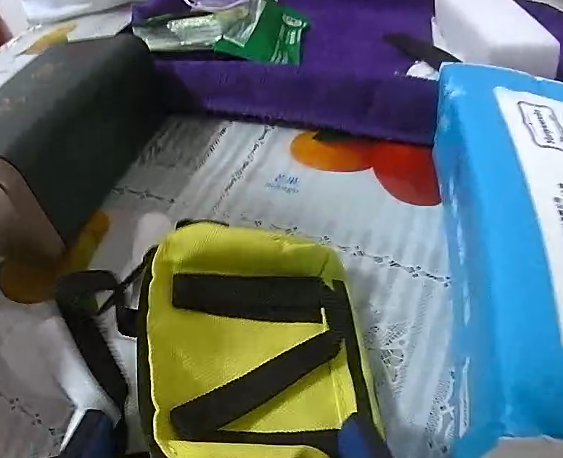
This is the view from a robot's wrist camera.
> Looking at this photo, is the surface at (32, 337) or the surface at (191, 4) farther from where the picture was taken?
The surface at (191, 4).
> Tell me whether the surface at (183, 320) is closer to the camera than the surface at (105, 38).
Yes.
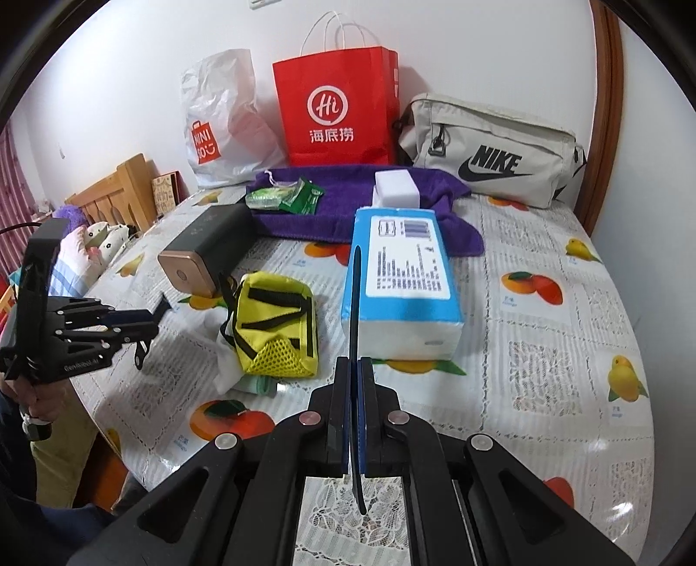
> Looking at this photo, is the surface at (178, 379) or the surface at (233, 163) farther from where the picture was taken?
The surface at (233, 163).
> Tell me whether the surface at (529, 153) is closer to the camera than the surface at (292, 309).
No.
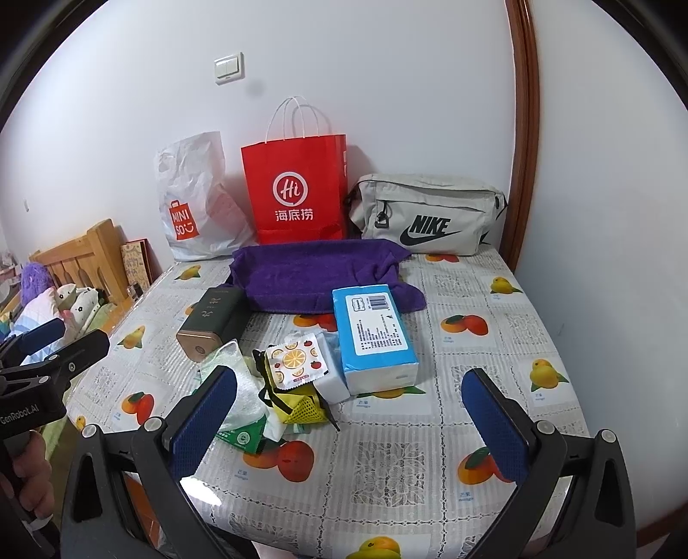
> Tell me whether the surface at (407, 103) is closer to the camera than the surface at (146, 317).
No.
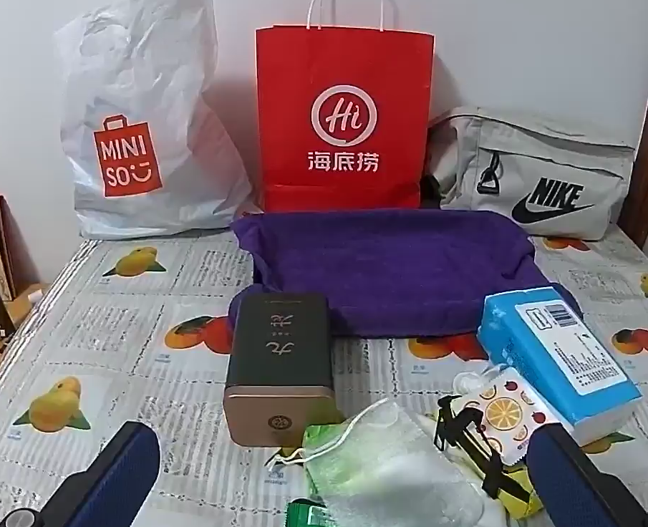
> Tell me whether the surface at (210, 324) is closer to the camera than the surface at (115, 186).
Yes.
